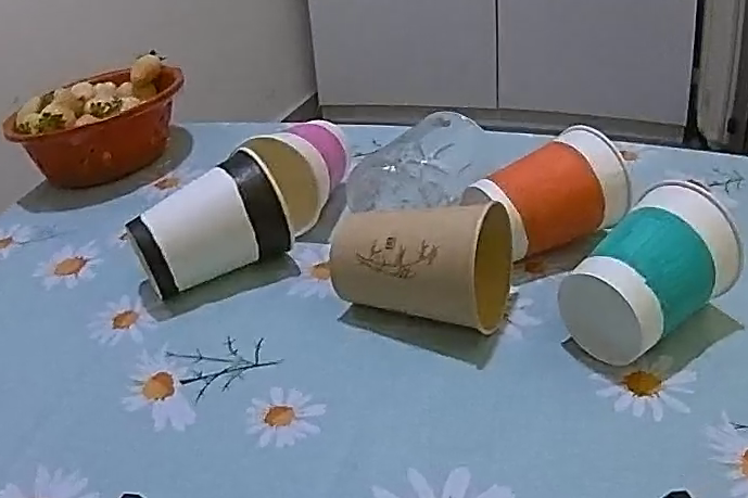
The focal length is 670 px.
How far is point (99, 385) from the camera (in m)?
0.347
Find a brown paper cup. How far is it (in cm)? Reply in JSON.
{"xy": [440, 265], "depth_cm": 32.9}
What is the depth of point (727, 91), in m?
1.315
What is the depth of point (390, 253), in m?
0.345
